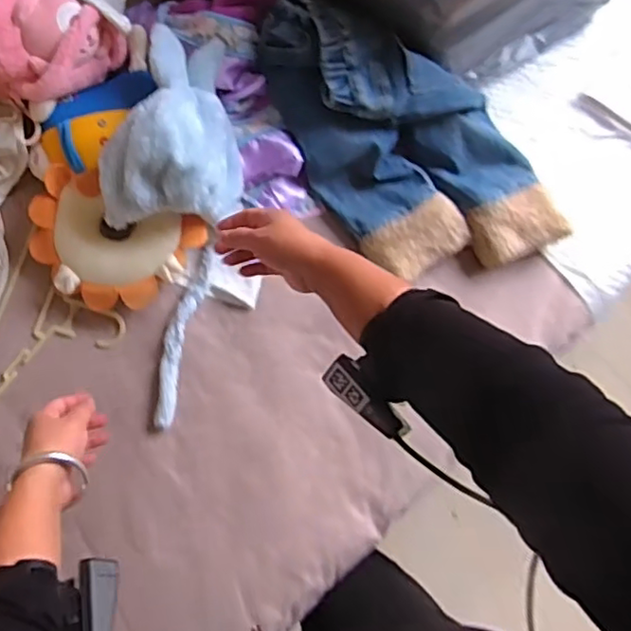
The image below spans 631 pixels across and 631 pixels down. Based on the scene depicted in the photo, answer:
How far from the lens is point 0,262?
0.725m

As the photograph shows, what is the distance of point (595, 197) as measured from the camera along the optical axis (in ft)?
2.969

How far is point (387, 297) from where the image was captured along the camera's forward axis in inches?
19.65

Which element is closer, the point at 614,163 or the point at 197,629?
the point at 197,629

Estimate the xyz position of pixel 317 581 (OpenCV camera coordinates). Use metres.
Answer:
(-0.008, 0.290, 0.777)

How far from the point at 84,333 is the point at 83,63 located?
34.0 cm

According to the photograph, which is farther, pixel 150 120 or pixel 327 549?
pixel 327 549

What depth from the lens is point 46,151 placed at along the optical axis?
700 mm

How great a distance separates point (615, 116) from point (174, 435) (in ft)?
2.408

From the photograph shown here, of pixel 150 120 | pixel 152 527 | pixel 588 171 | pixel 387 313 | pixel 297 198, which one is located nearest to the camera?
pixel 387 313

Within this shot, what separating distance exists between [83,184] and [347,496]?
0.487 meters

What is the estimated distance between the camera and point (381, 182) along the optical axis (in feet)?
2.702

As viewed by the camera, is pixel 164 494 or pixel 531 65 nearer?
pixel 164 494

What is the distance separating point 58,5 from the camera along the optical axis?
616 mm

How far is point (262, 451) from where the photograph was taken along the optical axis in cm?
77.5

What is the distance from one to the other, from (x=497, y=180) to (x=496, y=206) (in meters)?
0.041

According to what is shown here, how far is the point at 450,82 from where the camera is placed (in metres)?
0.782

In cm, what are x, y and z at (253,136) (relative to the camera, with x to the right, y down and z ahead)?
(-8.0, -23.5, 76.9)

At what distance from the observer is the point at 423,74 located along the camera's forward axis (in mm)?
761

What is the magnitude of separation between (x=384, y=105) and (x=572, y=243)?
321 mm

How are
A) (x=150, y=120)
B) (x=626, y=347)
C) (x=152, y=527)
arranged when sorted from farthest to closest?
(x=626, y=347) → (x=152, y=527) → (x=150, y=120)

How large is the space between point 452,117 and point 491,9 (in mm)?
145

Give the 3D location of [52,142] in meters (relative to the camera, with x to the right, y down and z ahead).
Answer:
(-0.332, -0.215, 0.695)
